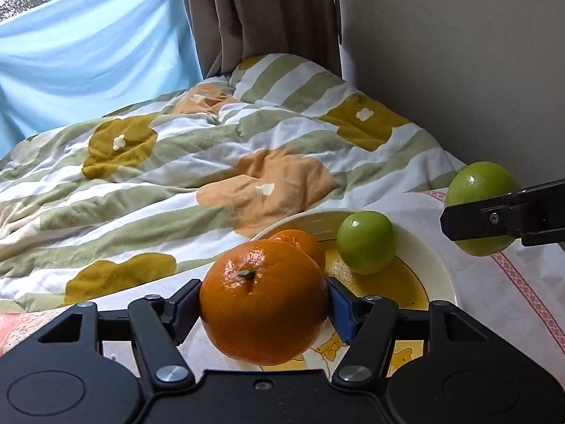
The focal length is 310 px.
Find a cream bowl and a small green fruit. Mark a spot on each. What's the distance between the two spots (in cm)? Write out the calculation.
Cream bowl: at (441, 271), depth: about 23.4 cm
Small green fruit: at (366, 242), depth: about 25.0 cm
Gap in the image plane: about 7.2 cm
Depth gap = 25.0 - 23.4 = 1.6 cm
Distance = sqrt(gap in the image plane^2 + depth gap^2) = sqrt(7.2^2 + 1.6^2) = 7.4 cm
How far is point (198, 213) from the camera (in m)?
0.60
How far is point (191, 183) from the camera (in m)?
0.70
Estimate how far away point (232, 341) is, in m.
0.12
